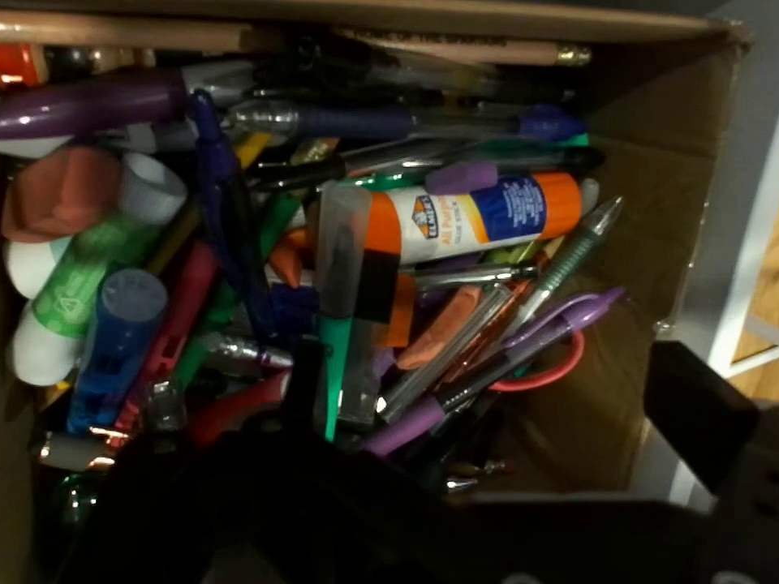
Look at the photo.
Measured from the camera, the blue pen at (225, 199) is 16 cm away.
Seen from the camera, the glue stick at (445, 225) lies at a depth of 20 cm.
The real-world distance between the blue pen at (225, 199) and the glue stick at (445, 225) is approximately 8 cm.
